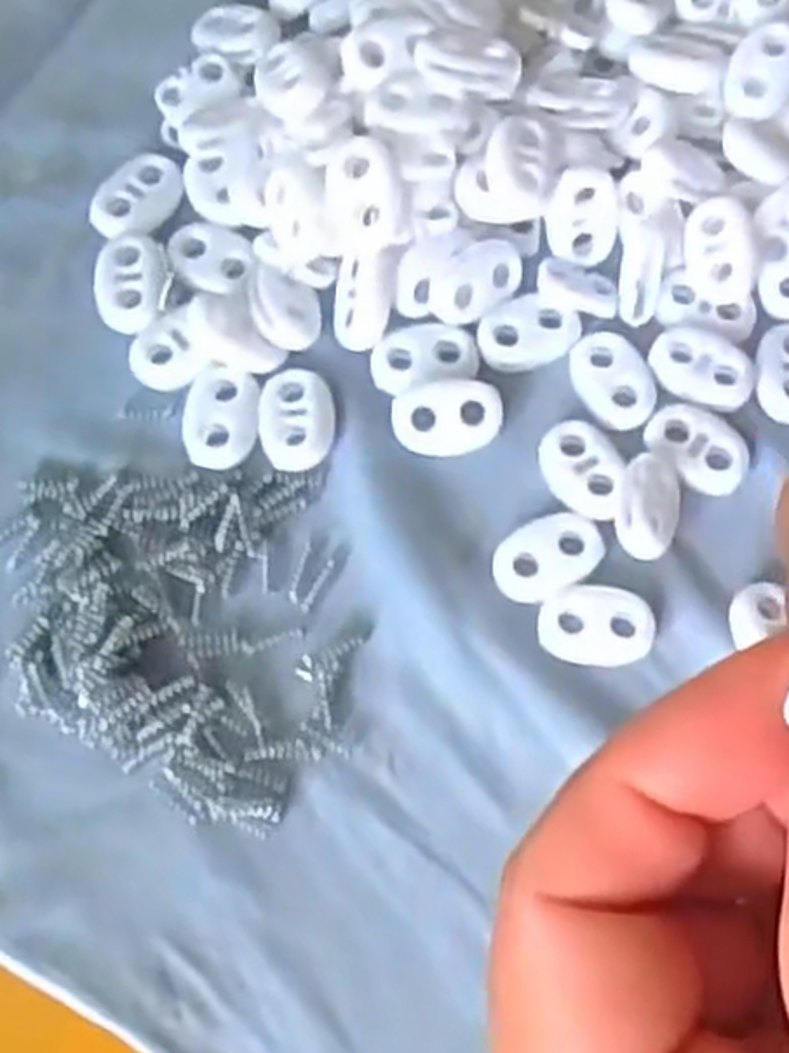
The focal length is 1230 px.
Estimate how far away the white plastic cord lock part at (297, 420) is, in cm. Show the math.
Edges: (297, 368), (297, 472)
Physical size ≈ 2.1 cm
Apparent size = 472 − 368 = 104 px
Distance = focal length × physical size ÷ apparent size = 1230 × 2.1 ÷ 104 = 24.8 cm
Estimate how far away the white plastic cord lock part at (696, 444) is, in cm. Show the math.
Edges: (658, 410), (738, 486)
Physical size ≈ 2.3 cm
Apparent size = √((738 − 658)² + (486 − 410)²) = 110 px
Distance = focal length × physical size ÷ apparent size = 1230 × 2.3 ÷ 110 = 25.7 cm
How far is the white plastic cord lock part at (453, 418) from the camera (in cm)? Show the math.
Edges: (390, 418), (503, 418)
Physical size ≈ 2.3 cm
Apparent size = 503 − 390 = 113 px
Distance = focal length × physical size ÷ apparent size = 1230 × 2.3 ÷ 113 = 25.0 cm
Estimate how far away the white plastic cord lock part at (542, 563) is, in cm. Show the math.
Edges: (496, 586), (599, 529)
Physical size ≈ 2.3 cm
Apparent size = √((599 − 496)² + (586 − 529)²) = 118 px
Distance = focal length × physical size ÷ apparent size = 1230 × 2.3 ÷ 118 = 24.0 cm
